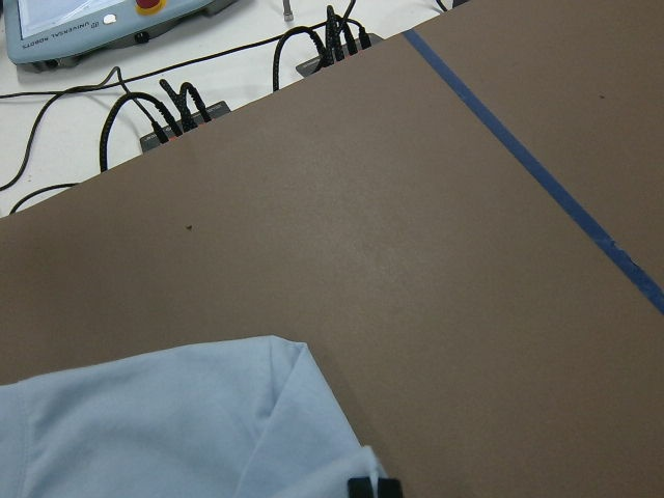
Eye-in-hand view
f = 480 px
In the real scene, pixel (133, 43) and pixel (170, 303) are separated by 41.7cm, point to point.
The z-distance from the camera to pixel (170, 303) is 29.2cm.
The z-distance from the camera to pixel (573, 52) is 35.6cm.
Going straight from pixel (305, 197) to pixel (339, 75) covers 11.4cm.
Seen from the camera, pixel (339, 256) lies at a depth of 29.6cm.
